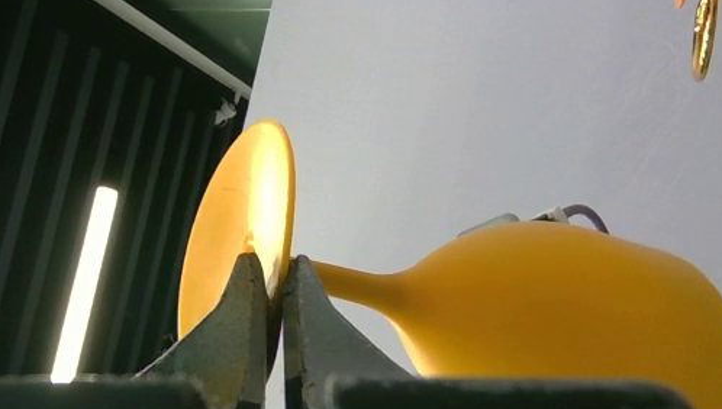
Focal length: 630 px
<question>How far into the scene is the bowl located at (560, 311), counting from the camera? Answer in m.</question>
<answer>0.178 m.</answer>
<question>Tell me how far into the scene pixel (553, 306) sits, measured from the camera. Answer in m.</question>
<answer>0.179 m.</answer>
<question>Which is the closer of the two, pixel (302, 179) or pixel (560, 331)?</question>
<answer>Pixel (560, 331).</answer>
<question>More than 0.4 m between the camera and pixel (400, 303)? (yes/no)</question>
<answer>No.</answer>
